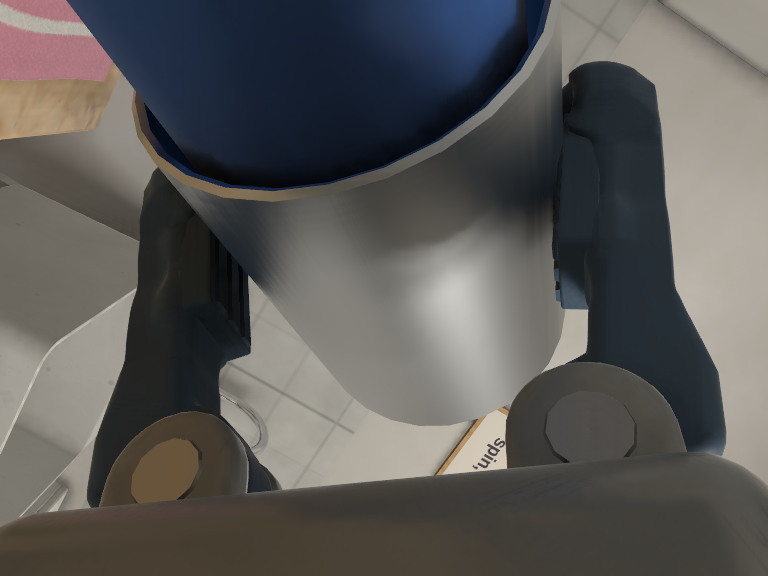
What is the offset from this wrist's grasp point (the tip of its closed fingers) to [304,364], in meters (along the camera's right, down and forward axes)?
(-0.192, 0.209, 1.339)

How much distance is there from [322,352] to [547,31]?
72 millimetres

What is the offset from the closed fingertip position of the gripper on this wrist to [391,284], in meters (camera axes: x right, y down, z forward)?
(0.000, 0.025, -0.031)

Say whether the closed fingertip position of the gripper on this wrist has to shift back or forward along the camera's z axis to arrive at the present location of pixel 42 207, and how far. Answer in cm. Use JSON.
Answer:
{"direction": "forward", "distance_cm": 104.5}

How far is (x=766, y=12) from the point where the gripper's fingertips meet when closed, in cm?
111.4

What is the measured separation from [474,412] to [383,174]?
81 millimetres

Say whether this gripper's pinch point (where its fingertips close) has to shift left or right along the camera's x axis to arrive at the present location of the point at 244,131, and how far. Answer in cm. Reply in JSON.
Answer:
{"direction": "left", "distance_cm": 1.7}

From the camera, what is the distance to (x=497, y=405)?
139 millimetres

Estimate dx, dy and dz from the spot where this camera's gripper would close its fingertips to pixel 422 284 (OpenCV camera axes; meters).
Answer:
(0.005, 0.025, -0.030)

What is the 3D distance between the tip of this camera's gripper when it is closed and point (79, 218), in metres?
1.242

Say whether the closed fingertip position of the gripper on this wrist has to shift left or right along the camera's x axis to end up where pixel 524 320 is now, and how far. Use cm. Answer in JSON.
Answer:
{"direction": "right", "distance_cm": 2.6}

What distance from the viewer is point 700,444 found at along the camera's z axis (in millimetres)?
64

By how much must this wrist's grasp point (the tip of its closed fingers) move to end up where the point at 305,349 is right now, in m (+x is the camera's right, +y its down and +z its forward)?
(-0.188, 0.172, 1.327)

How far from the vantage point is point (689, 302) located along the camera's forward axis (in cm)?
136.2

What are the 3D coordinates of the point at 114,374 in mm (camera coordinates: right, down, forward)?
(-604, 194, 1364)

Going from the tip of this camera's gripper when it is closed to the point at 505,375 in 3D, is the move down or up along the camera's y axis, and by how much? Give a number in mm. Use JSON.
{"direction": "down", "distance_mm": 44}

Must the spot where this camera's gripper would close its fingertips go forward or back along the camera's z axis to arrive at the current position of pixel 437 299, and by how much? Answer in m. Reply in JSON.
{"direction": "back", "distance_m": 0.026}

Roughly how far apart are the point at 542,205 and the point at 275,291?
0.045m

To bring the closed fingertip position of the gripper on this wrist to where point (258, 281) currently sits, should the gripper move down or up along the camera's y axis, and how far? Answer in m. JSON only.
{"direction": "down", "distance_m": 0.025}

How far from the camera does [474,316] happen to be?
10.3 centimetres
